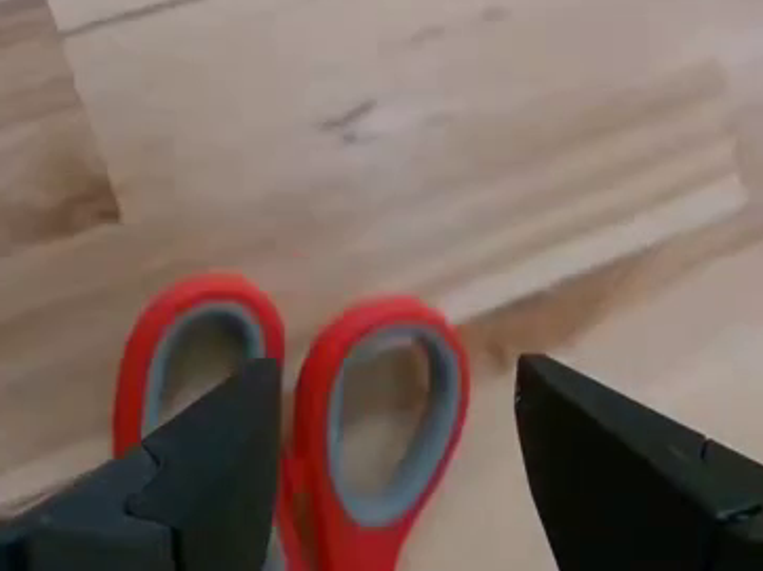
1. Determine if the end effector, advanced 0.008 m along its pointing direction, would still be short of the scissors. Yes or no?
yes
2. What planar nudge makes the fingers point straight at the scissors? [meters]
left 0.006 m, down 0.043 m
